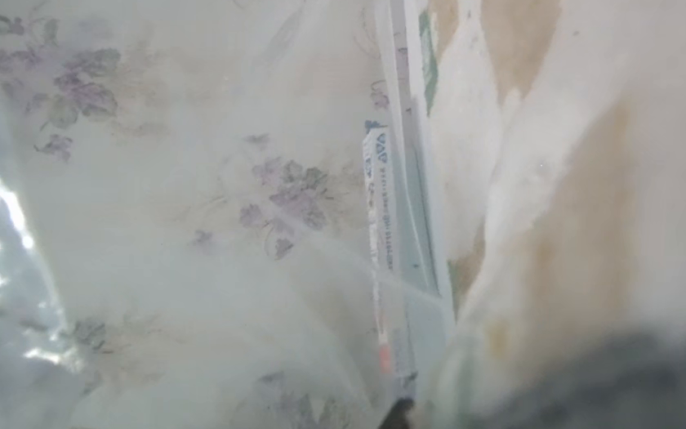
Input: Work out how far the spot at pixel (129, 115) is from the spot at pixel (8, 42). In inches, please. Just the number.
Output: 3.8
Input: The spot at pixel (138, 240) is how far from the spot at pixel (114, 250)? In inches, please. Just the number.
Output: 0.7
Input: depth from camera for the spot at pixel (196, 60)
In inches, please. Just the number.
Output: 21.1
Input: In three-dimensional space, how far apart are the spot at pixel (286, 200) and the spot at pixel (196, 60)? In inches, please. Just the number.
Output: 5.6
